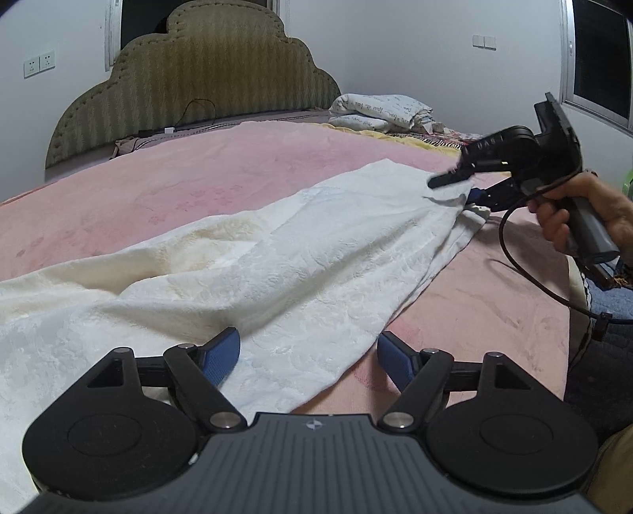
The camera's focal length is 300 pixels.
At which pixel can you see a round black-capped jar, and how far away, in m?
I can't spot any round black-capped jar.
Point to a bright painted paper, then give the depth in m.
I don't see the bright painted paper anywhere in the frame.
How far is point (352, 392) from me, looking through this camera?
0.138 meters
Locate the bed and estimate the distance from the camera (m).
(198, 178), 0.402 meters
